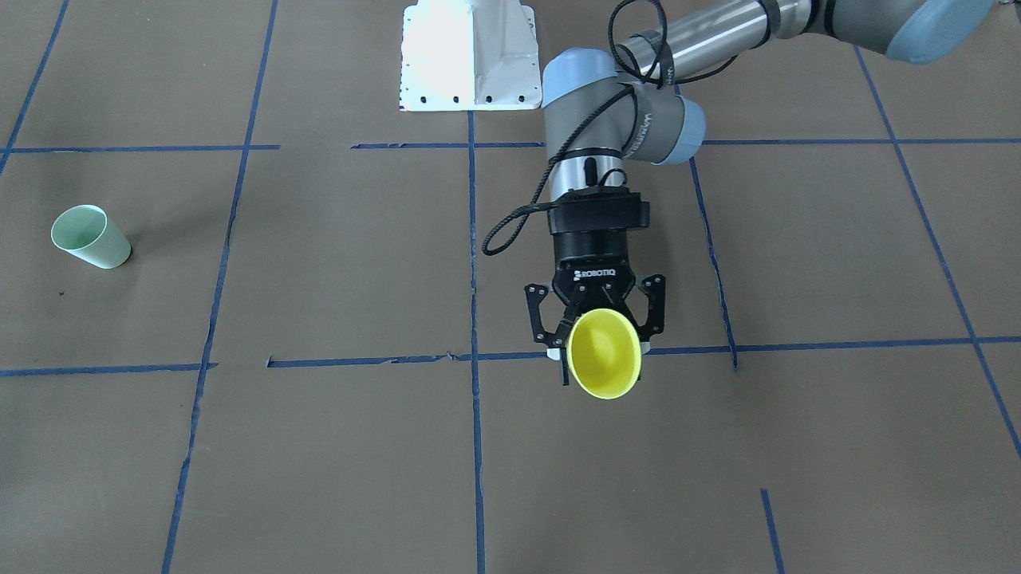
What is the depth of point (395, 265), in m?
0.89
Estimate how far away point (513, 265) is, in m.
0.90
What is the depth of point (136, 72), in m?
1.02
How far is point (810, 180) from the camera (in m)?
1.00
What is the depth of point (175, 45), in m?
1.06
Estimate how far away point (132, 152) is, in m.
0.96
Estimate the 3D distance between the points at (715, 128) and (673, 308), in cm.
39.0
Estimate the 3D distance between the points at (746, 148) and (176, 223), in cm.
100.4
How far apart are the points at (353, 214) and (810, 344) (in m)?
0.77
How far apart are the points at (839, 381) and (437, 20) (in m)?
0.90
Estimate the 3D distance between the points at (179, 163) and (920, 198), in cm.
132.4
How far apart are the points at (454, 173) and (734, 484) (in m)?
0.66
